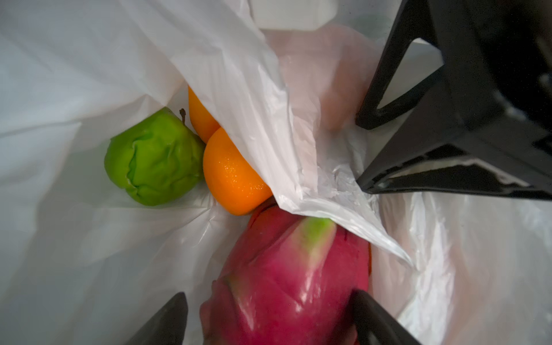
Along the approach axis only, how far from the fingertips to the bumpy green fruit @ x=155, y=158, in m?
The remaining forward travel before the fingers are even with the bumpy green fruit @ x=155, y=158 is 0.050 m.
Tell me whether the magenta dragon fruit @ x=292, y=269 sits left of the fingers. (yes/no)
no
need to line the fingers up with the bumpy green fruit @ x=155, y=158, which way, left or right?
To grasp the bumpy green fruit @ x=155, y=158, the jaws have to slide left.
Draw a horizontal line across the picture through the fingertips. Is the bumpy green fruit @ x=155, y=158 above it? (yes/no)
Yes.
